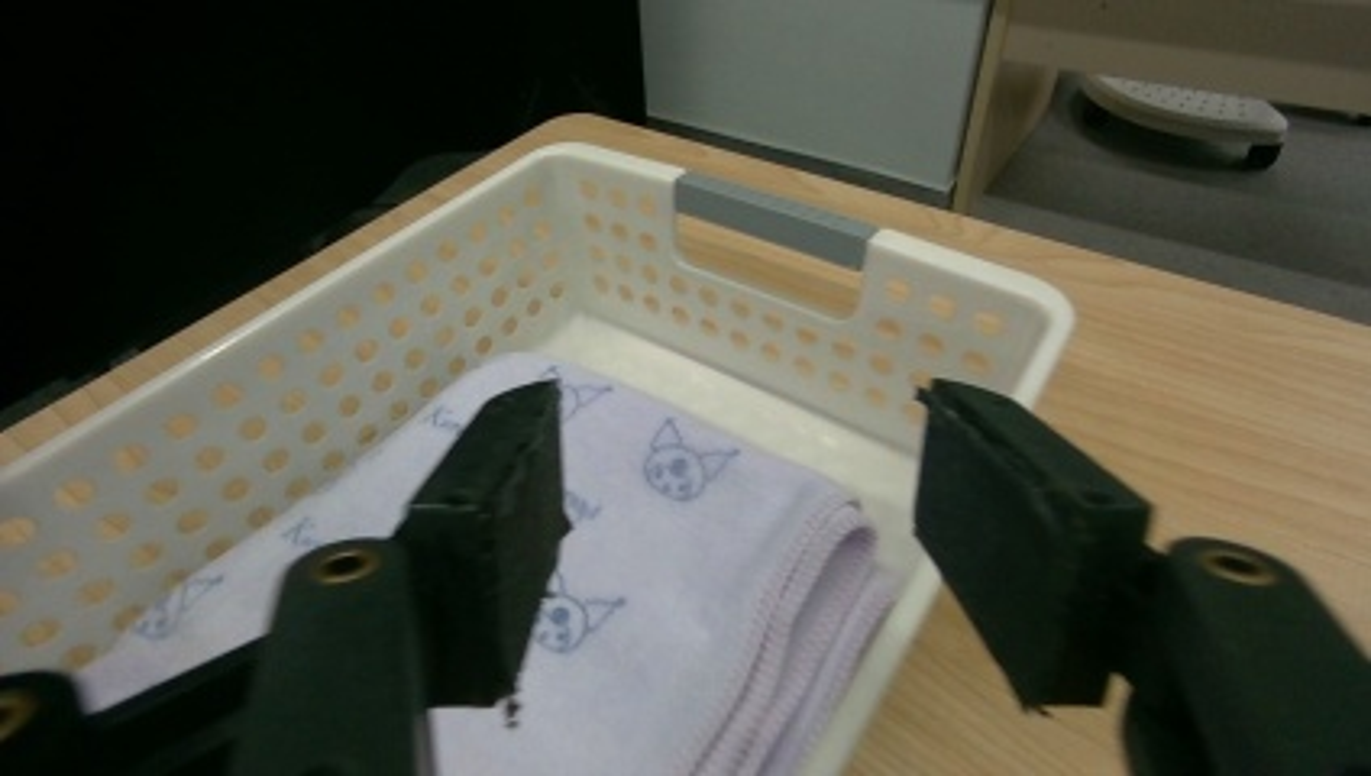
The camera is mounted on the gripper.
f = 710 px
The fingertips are 0.126 meters off the tabletop.
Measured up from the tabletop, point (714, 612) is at 0.025 meters.
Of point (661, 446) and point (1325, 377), point (661, 446) is higher.
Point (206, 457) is 0.053 meters above the tabletop.
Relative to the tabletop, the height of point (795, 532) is 0.036 meters.
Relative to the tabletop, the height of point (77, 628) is 0.030 meters.
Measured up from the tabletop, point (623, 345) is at 0.000 meters.
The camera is 0.211 meters above the tabletop.
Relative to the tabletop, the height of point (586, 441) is 0.035 meters.
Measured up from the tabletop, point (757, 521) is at 0.034 meters.
